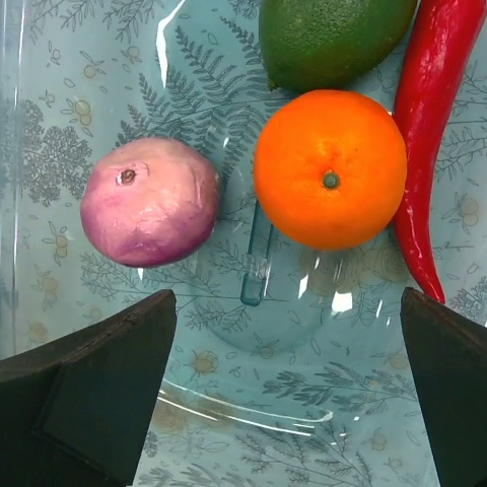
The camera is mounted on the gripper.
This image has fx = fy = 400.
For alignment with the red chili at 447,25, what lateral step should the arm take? Right by 7.2 centimetres.
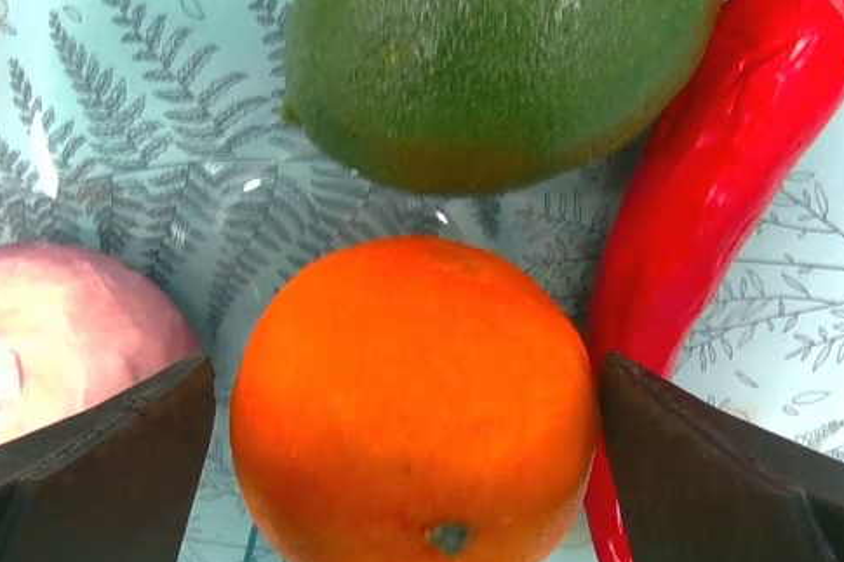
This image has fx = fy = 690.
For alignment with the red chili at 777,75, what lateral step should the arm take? Right by 6.9 centimetres.
